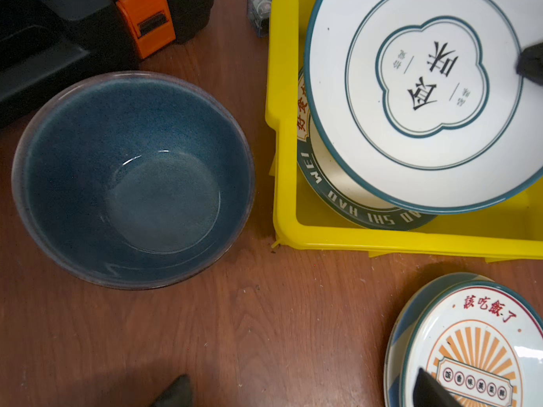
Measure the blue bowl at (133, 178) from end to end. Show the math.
True span ~ 13.6 cm
Opposite edges: (133, 72), (133, 288)
Apparent span = 288 - 72 = 216 px
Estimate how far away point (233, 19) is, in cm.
28.4
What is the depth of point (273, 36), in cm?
18.1
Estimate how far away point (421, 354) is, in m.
0.26
